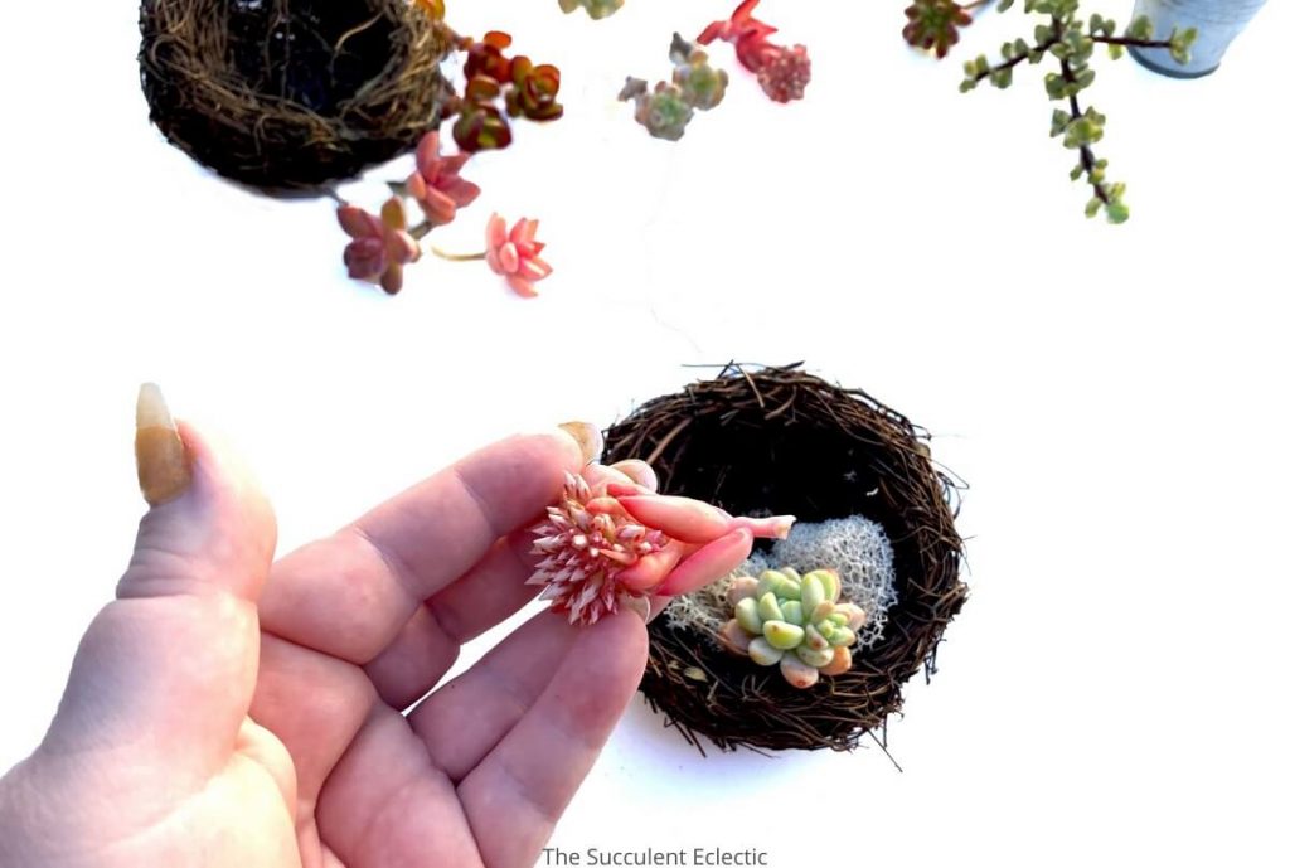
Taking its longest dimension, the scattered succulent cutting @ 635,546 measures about 2.1 inches.
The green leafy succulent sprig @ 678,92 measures 1.1 inches across.
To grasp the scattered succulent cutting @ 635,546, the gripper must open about 0.9 inches.
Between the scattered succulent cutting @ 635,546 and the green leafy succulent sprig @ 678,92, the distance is 7.8 inches.
